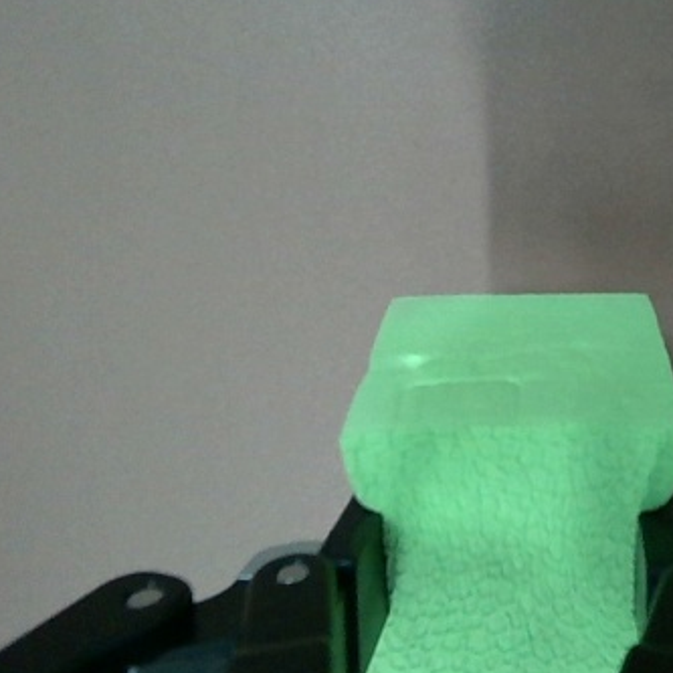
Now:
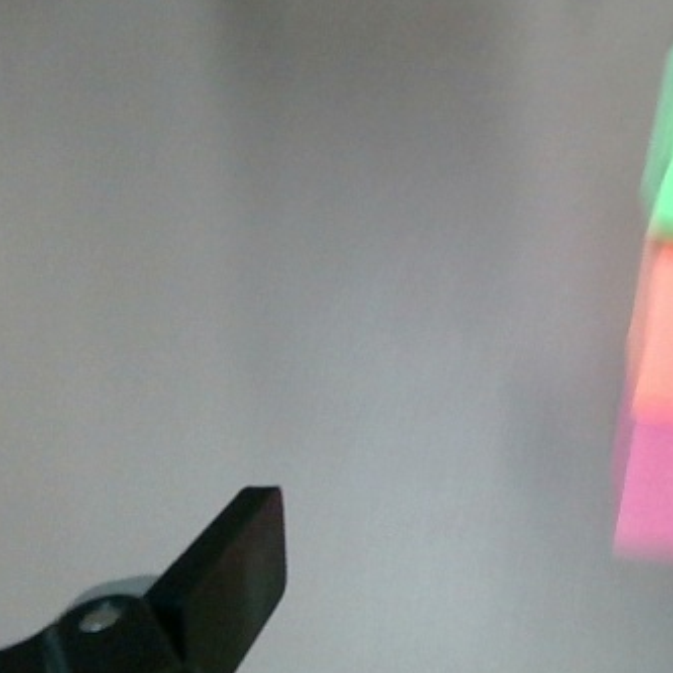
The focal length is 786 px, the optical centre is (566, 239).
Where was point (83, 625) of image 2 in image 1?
on the gripper
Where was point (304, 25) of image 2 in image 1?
out of view
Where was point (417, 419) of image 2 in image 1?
out of view
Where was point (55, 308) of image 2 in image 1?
out of view
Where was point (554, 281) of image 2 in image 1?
hidden
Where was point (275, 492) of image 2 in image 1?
on the gripper
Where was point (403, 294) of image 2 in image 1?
hidden
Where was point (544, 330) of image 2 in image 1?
hidden
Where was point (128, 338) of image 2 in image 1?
out of view
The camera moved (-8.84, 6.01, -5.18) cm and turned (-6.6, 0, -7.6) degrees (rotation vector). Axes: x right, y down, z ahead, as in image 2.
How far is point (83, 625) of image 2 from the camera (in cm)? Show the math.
In image 1: it moves with the camera, so can't triangulate
Depth by eye ≈ 10.3 cm
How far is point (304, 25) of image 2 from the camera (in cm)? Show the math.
In image 1: out of view, so can't triangulate
Depth by eye ≈ 31.0 cm
